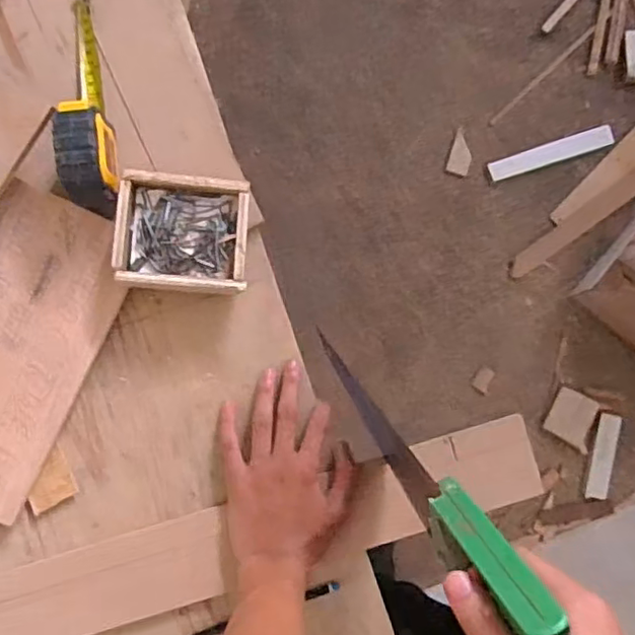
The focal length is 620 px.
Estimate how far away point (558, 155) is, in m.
1.330
